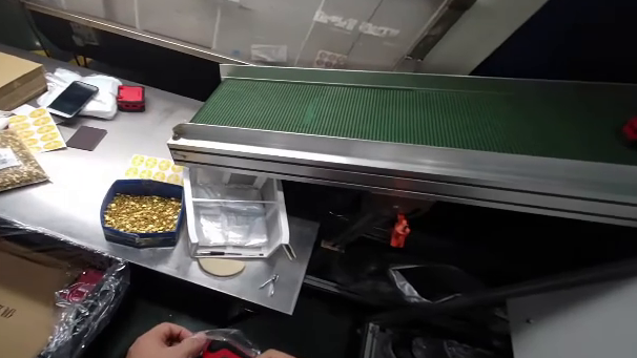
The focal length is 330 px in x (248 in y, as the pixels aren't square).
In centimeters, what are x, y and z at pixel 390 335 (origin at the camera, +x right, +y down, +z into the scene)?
(24.7, 75.5, 124.6)

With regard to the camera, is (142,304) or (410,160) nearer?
(410,160)

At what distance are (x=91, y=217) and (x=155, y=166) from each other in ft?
0.766

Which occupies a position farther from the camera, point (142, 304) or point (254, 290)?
point (142, 304)

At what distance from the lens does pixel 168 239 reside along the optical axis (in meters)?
0.571

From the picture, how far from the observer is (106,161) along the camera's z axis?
2.302 ft

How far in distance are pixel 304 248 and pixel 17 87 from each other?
93.7 cm

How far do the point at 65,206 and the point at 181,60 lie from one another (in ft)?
2.938

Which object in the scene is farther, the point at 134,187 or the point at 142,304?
the point at 142,304

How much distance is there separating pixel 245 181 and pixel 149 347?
1.831ft

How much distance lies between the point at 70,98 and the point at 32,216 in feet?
1.503

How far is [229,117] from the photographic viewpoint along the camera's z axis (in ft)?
2.275

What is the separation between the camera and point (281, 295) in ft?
2.075

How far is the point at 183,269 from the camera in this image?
59.7 centimetres

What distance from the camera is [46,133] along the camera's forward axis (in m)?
0.675

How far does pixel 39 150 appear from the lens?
0.654m

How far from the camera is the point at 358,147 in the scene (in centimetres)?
64.4

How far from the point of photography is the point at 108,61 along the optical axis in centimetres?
114.7

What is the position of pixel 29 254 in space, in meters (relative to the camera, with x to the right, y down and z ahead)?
(-0.610, 0.211, 0.544)

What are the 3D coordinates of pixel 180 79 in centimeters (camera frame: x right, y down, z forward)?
(-51.5, -49.9, 117.5)

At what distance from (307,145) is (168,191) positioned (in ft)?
1.033
